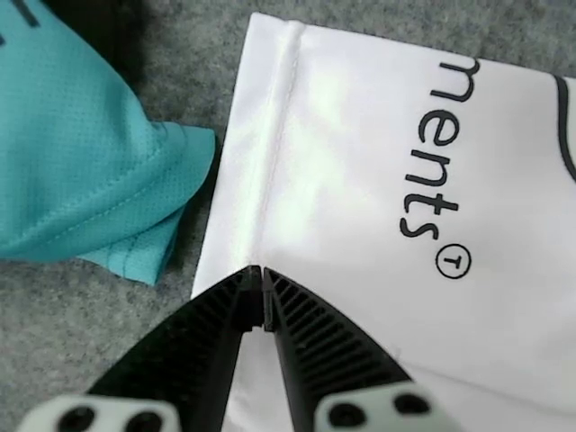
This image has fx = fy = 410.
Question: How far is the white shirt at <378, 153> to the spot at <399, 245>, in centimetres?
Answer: Somewhere around 3.1 centimetres.

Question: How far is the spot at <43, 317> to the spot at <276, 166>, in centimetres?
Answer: Somewhere around 9.9 centimetres.

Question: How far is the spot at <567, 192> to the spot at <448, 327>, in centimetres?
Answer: Somewhere around 5.8 centimetres.

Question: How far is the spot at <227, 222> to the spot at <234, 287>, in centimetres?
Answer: Somewhere around 2.9 centimetres.

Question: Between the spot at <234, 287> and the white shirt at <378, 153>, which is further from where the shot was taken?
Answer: The white shirt at <378, 153>, I'd say.

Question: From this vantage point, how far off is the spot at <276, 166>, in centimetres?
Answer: Roughly 13.8 centimetres from the viewpoint.

